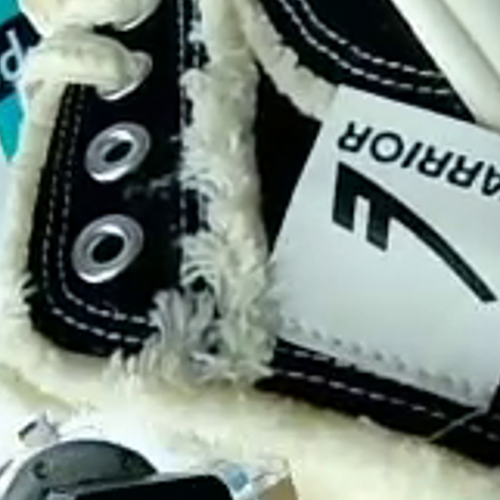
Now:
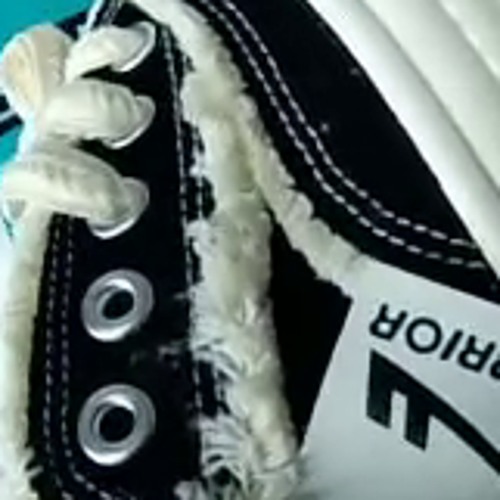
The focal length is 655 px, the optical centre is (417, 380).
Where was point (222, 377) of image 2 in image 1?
[204, 199]
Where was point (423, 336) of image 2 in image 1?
[386, 148]
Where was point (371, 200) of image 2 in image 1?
[350, 46]
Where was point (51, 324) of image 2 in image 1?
[57, 171]
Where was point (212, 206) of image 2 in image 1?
[206, 62]
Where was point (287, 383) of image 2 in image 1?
[263, 201]
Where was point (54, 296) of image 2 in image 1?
[61, 149]
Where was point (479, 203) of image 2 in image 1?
[447, 42]
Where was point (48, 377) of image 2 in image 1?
[50, 214]
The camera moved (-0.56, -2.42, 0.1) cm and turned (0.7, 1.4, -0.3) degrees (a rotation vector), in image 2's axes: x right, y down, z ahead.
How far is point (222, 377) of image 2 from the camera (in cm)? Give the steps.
Match in image 1: (204, 199)
Lens distortion: too large to triangulate
Depth by eye ≈ 8.4 cm
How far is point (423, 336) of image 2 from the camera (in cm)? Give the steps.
Match in image 1: (386, 148)
Lens distortion: too large to triangulate
Depth by eye ≈ 8.1 cm
